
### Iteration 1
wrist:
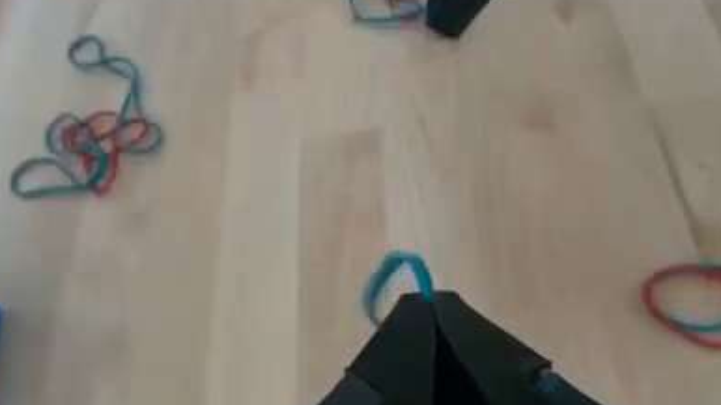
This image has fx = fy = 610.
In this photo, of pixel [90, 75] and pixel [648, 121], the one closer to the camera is pixel [648, 121].

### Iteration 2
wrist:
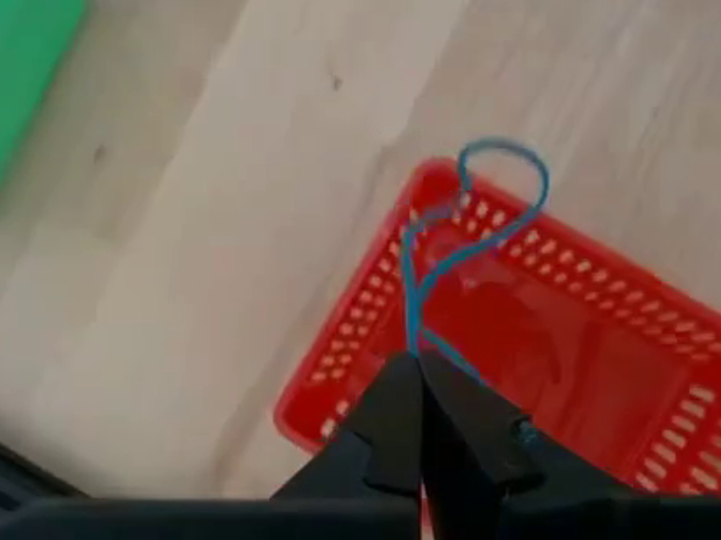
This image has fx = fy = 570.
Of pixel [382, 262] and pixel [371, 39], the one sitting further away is pixel [371, 39].
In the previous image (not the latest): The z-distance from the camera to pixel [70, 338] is 12.8 inches.
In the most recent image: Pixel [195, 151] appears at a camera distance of 10.3 inches.
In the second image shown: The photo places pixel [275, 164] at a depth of 10.2 inches.
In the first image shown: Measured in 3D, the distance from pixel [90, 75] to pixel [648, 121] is 14.5 inches.
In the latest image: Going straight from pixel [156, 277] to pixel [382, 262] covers 4.5 inches.
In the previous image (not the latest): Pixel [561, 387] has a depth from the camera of 2.7 inches.
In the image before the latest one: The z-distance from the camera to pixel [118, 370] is 12.1 inches.
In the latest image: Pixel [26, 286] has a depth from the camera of 10.5 inches.
